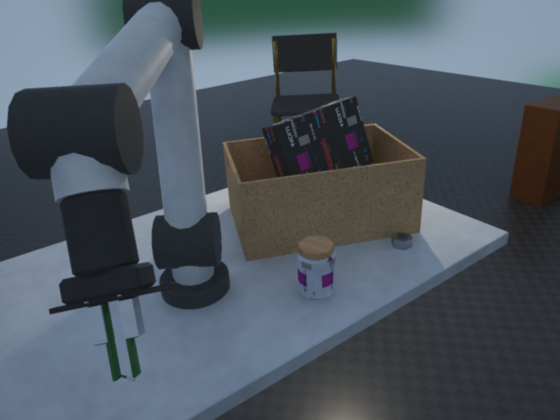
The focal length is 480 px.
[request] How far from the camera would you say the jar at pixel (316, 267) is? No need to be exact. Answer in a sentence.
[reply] The jar at pixel (316, 267) sits about 81 centimeters away.
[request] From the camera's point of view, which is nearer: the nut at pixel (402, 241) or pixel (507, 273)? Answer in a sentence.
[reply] The nut at pixel (402, 241) is the nearer one.
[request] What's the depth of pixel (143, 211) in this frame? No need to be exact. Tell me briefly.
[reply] Roughly 284 centimeters from the viewpoint.
